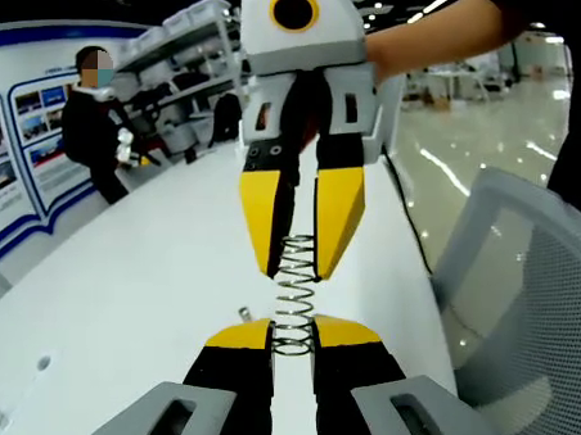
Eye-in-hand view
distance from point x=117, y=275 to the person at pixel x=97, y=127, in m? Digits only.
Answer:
1.123
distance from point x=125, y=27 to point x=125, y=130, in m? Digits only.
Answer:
2.335
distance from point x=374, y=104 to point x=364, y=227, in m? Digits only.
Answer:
0.364
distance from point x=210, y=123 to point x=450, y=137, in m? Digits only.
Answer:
2.884
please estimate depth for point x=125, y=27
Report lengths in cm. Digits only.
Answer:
225.9
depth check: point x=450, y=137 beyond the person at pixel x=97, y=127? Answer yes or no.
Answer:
Yes.
